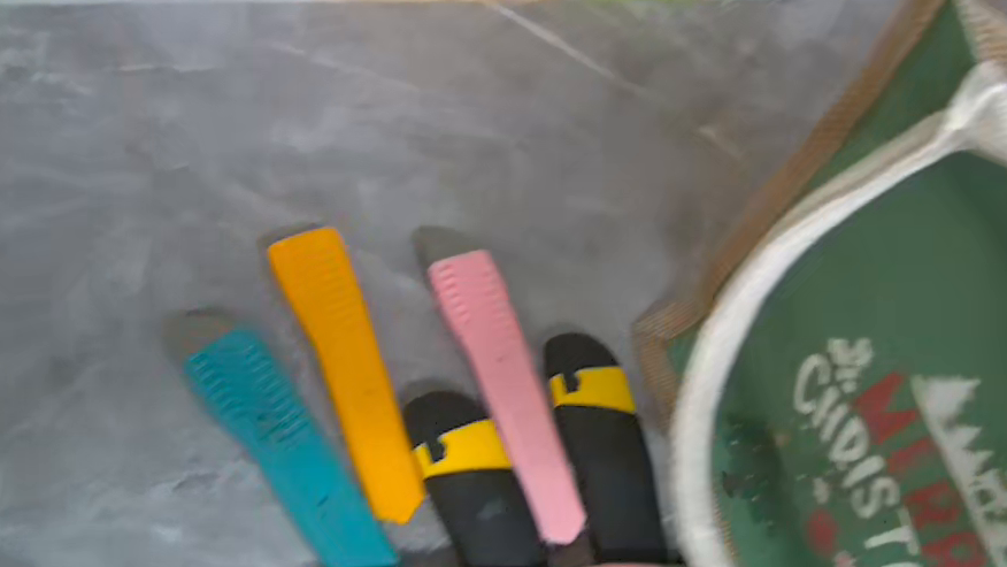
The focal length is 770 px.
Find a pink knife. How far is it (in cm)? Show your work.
Position in the image: (462, 270)
Edge pixels: (443, 229), (576, 537)
Apparent size = sqrt((576 - 443)^2 + (537 - 229)^2) = 335 px
Real size ≈ 16.5 cm
Distance = focal length * real size / apparent size = 770 * 16.5 / 335 = 37.9 cm
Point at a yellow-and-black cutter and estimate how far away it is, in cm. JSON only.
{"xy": [462, 462], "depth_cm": 34.3}
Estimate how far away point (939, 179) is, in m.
0.221
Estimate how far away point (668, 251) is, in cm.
45.1
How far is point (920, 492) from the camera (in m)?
0.248
